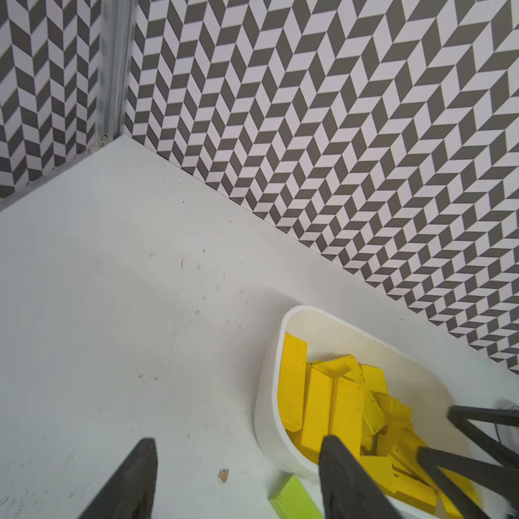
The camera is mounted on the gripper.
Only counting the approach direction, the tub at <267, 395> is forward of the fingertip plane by 129 mm.
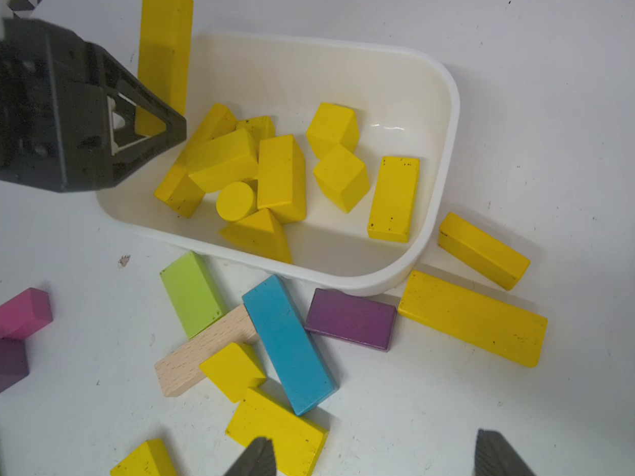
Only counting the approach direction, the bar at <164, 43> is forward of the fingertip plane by 194 mm.
